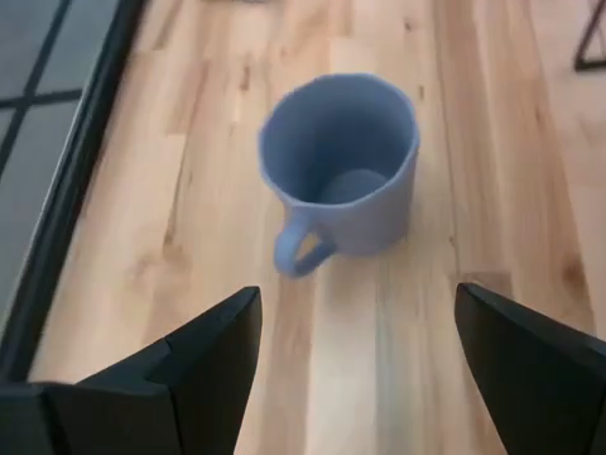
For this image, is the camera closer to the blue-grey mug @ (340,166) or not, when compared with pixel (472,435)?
No

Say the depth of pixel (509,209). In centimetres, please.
Approx. 27.8 cm

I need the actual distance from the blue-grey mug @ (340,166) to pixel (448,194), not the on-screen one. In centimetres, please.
Approx. 8.2 cm

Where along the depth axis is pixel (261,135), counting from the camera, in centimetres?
Approx. 22.9 cm

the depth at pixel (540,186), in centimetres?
Approx. 27.9 cm

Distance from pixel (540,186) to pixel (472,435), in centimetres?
Approx. 17.1 cm

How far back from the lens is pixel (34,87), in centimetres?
Approx. 186.6 cm

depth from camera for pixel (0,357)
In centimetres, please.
Approx. 32.6 cm

